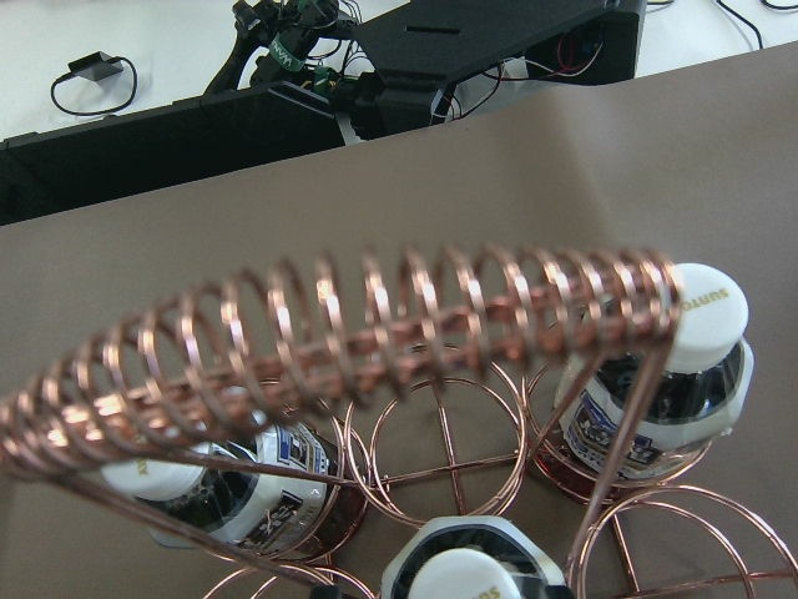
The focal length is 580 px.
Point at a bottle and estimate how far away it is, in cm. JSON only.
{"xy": [696, 406], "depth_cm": 19.5}
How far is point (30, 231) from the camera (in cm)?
53.2
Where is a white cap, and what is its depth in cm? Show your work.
Pixel: (713, 321)
Endpoints: (704, 370), (714, 268)
Apparent size = √((714 - 704)² + (370 - 268)²) = 102 px
True size ≈ 3.1 cm
Depth = focal length × true size / apparent size = 580 × 3.1 / 102 = 17.6 cm
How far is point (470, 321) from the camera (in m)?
0.083
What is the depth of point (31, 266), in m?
0.512
